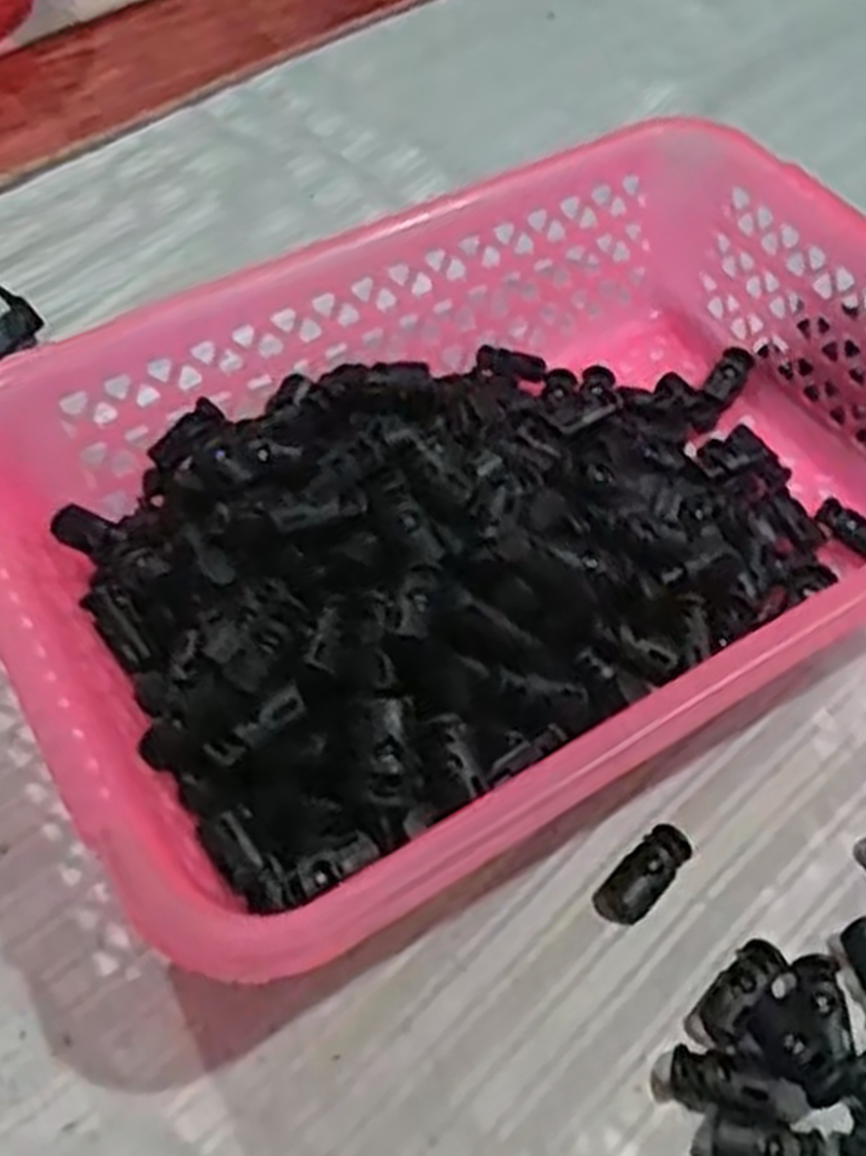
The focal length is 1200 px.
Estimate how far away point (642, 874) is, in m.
0.34
